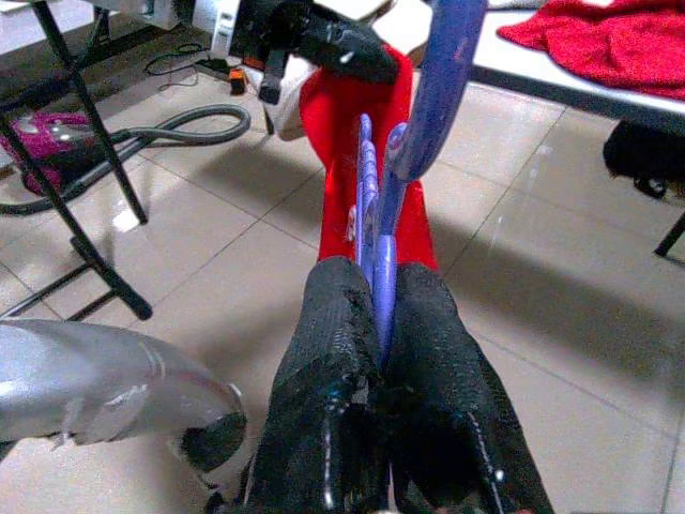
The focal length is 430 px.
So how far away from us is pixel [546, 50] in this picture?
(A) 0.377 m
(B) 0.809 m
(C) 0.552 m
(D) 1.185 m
(A) 0.377 m
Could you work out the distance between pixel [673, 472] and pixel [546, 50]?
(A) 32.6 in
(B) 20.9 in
(A) 32.6 in
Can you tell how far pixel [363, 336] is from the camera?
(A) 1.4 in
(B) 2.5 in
(B) 2.5 in
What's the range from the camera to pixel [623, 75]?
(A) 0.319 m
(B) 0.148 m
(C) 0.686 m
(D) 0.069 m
(A) 0.319 m
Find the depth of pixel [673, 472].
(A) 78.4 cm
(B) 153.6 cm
(A) 78.4 cm
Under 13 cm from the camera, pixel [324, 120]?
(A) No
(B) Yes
(A) No
